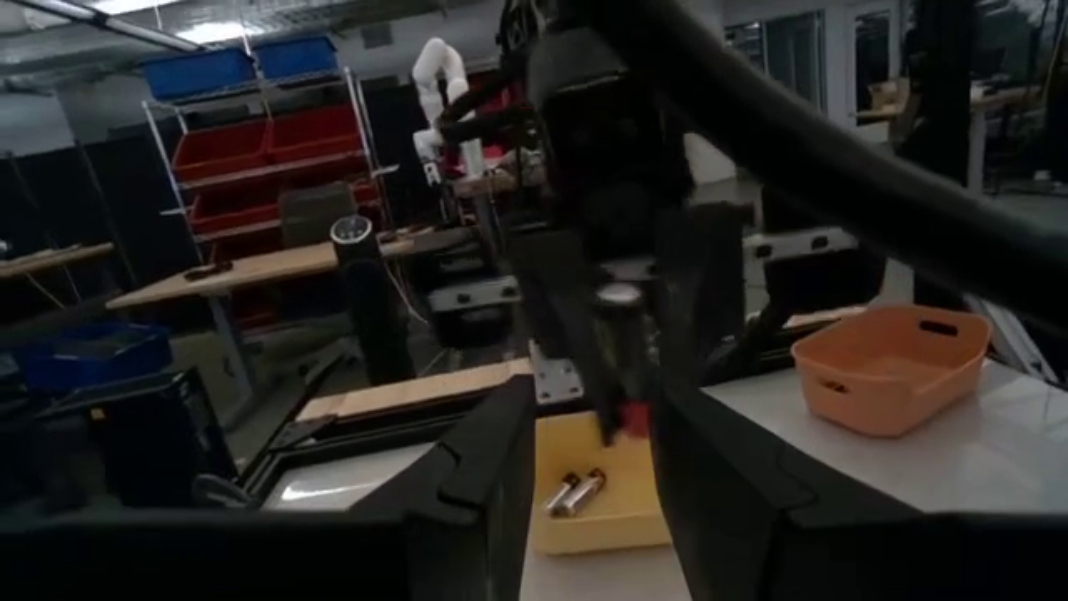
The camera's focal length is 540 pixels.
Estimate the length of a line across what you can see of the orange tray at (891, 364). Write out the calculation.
Real size ≈ 16.8 cm
Edges: (810, 406), (987, 324)
Size in the image = √((987 - 810)² + (406 - 324)²) = 195 px
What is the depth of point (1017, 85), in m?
4.320
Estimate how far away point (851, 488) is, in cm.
6.2
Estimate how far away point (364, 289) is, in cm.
157.5
